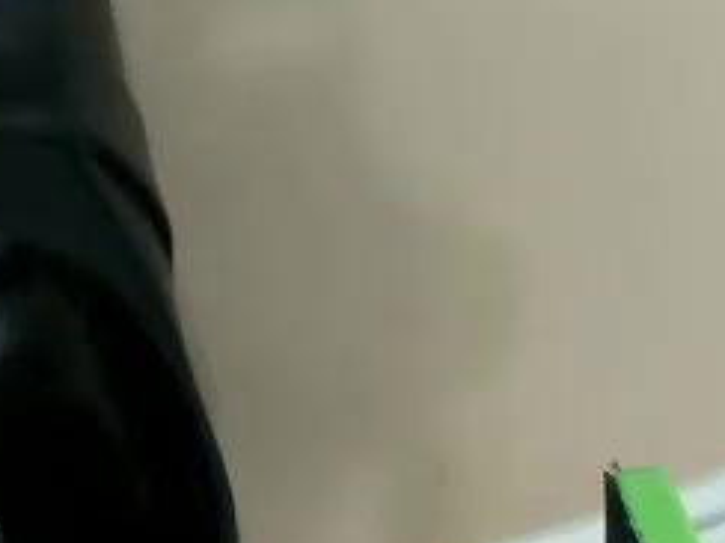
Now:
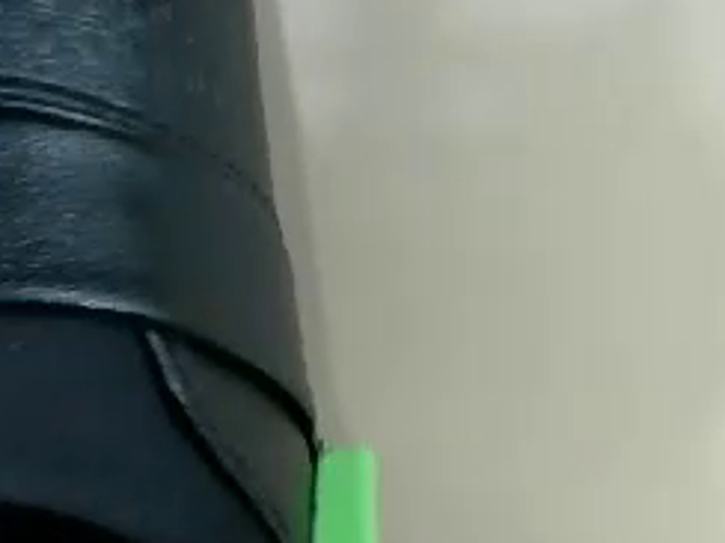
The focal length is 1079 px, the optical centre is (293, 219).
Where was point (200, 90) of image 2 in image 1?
[82, 41]
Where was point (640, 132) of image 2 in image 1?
[384, 78]
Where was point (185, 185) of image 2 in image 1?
[80, 95]
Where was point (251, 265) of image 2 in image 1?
[123, 147]
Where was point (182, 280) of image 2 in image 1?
[85, 148]
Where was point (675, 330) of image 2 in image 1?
[429, 223]
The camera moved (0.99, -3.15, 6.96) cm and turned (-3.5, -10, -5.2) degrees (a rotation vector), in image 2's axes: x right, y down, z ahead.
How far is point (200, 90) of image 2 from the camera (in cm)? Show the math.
Match in image 1: (82, 41)
Lens distortion: small
With the camera's turn undone = (82, 41) rotated by (3.5, 10, 5.2) degrees = (291, -34)
Shift in y = -34 - 90 = -124 px
Pixels from centre = -34 - 219 = -253 px
Depth = (focal length × move down - pixels from centre × move ahead) / shift = (1079 × (-3.15) - (-253) × 6.96) / (-124) = (-3398.85 - (-1760.88)) / (-124) = -1637.97 / (-124) = 13.2 cm
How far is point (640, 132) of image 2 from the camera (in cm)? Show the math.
Match in image 1: (384, 78)
Lens distortion: too large to triangulate
Estimated depth ≈ 18.9 cm
